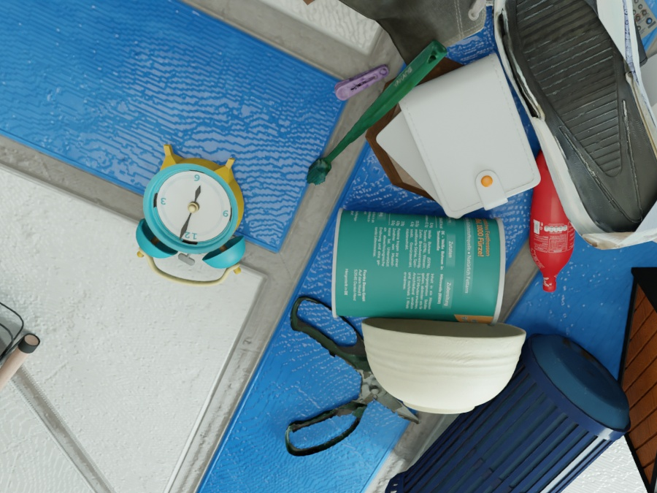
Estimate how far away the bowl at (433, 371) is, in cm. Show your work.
Endpoints: (361, 331), (525, 341)
Physical span ≈ 15.1 cm
Span in the image = √((525 - 361)² + (341 - 331)²) = 164 px
Focal length ≈ 670 px
Distance from the camera = focal length × physical span / span in the image = 670 × 15.1 / 164 = 61.7 cm
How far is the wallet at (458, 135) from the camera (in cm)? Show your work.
Endpoints: (380, 147), (511, 92)
Physical span ≈ 11.9 cm
Span in the image = √((511 - 380)² + (147 - 92)²) = 142 px
Distance from the camera = focal length × physical span / span in the image = 670 × 11.9 / 142 = 56.1 cm
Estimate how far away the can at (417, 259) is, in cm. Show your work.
Endpoints: (333, 262), (504, 270)
Physical span ≈ 15.6 cm
Span in the image = √((504 - 333)² + (270 - 262)²) = 171 px
Distance from the camera = focal length × physical span / span in the image = 670 × 15.6 / 171 = 61.1 cm
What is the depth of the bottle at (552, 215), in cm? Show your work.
Endpoints: (543, 156), (543, 290)
Physical span ≈ 12.4 cm
Span in the image = 290 - 156 = 134 px
Distance from the camera = focal length × physical span / span in the image = 670 × 12.4 / 134 = 62.0 cm
